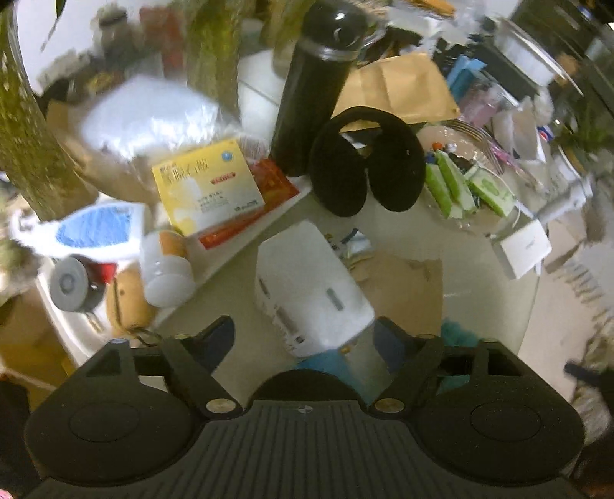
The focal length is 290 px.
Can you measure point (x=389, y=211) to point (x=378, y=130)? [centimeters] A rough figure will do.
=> 11 centimeters
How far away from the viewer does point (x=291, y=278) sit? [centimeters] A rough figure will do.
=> 19 centimeters
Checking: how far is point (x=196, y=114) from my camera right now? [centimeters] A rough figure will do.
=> 28 centimeters
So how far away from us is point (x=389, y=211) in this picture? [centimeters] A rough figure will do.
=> 39 centimeters
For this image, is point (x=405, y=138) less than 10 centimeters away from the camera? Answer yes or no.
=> no
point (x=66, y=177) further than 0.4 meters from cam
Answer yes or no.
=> no
